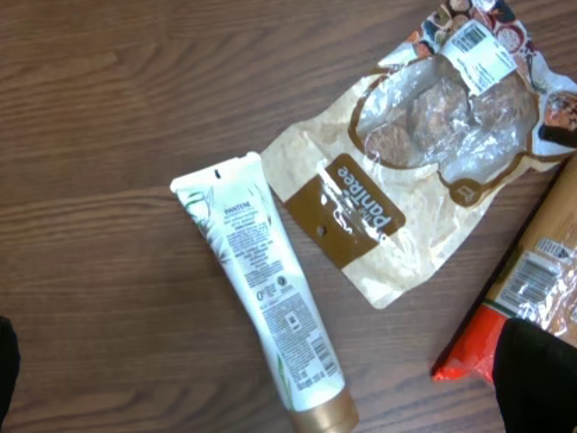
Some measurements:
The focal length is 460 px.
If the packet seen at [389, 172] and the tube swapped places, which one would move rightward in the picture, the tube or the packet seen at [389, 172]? the tube
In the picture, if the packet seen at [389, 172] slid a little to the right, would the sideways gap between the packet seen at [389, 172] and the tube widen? yes
